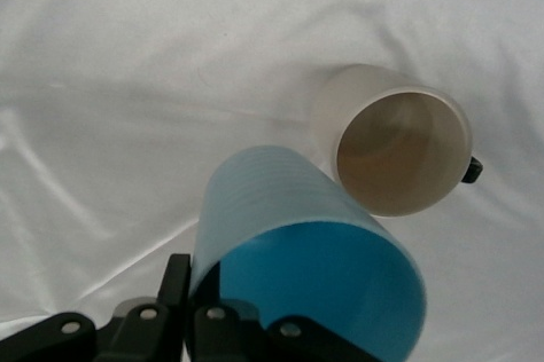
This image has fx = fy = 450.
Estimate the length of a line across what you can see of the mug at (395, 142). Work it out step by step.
Real size ≈ 11.7 cm
Edges: (331, 78), (447, 193)
Size in pixels = √((447 - 331)² + (193 - 78)²) = 163 px
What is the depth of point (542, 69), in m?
0.360
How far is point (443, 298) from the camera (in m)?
0.434
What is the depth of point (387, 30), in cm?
34.7
